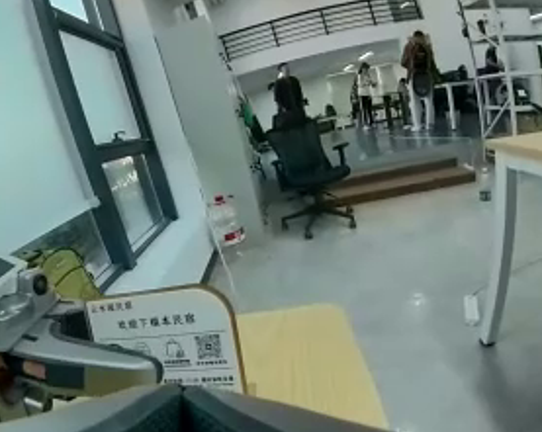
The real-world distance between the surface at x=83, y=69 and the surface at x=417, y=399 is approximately 2.29 metres.
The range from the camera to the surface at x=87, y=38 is 1.50 metres.
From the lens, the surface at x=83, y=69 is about 1.44 metres away.
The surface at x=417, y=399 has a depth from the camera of 0.93 metres.
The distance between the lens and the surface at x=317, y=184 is 2.46 metres.
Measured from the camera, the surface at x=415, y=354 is 1.12 metres away.
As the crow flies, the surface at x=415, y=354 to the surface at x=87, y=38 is 2.45 metres.
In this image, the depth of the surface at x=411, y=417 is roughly 0.87 metres.
